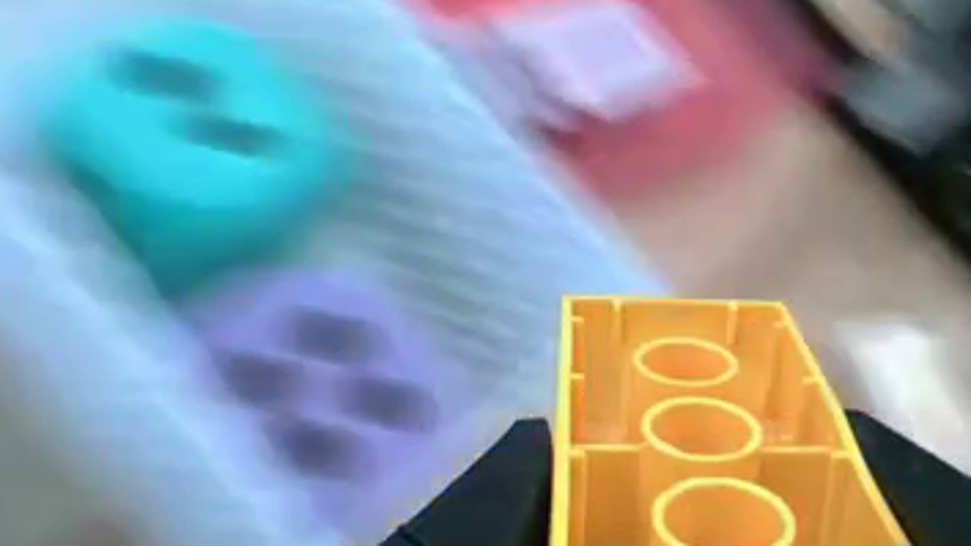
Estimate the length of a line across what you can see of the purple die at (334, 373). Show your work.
Actual size ≈ 5.5 cm
Edges: (264, 427), (406, 320)
Size in the image = √((406 − 264)² + (427 − 320)²) = 178 px
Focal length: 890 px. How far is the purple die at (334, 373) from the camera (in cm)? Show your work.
Depth = focal length × actual size / size in the image = 890 × 5.5 / 178 = 27.5 cm
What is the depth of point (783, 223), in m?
0.55
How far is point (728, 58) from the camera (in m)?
0.57
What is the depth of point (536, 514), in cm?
8.1
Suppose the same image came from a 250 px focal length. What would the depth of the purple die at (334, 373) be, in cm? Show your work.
Depth = focal length × actual size / size in the image = 250 × 5.5 / 178 = 7.7 cm
